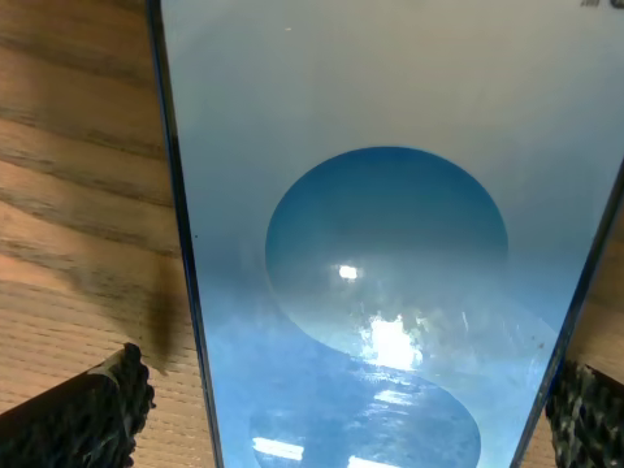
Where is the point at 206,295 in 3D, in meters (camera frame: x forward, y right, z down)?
(0.085, -0.021, 0.012)

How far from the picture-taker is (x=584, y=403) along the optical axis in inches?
3.01

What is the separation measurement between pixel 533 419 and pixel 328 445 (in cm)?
4.8

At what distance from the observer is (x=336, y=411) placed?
0.096m

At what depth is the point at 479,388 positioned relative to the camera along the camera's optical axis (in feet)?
0.286

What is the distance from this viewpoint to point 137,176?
3.29 inches

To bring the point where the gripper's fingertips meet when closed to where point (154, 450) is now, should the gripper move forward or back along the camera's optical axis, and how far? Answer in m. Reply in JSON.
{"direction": "forward", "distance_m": 0.028}

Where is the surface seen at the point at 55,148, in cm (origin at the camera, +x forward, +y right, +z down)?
(8.3, -4.8, -1.6)

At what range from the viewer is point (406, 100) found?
2.45 inches

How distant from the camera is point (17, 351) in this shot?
0.109m

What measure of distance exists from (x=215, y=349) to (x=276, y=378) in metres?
0.015

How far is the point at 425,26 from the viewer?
57 millimetres

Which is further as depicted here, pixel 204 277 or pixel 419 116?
pixel 204 277

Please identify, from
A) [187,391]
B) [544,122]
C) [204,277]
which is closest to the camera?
[544,122]

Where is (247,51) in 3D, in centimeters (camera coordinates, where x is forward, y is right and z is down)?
(6.2, -0.9, -2.6)

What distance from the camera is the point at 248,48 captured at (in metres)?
0.062

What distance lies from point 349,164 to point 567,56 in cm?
3.5

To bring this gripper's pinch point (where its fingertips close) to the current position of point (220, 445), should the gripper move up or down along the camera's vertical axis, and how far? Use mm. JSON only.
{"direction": "down", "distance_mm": 19}

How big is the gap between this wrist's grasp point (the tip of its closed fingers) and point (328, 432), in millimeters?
14

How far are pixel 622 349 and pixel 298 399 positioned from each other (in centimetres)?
7.5

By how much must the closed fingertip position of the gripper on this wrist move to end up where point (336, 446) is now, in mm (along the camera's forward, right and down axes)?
(7, -2, 17)

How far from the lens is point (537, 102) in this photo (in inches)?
2.34

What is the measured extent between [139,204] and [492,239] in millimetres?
67

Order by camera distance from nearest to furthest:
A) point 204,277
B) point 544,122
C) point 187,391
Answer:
point 544,122 → point 204,277 → point 187,391

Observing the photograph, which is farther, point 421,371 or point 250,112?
point 421,371

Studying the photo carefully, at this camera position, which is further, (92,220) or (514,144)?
(92,220)

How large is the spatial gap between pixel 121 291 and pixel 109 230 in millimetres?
15
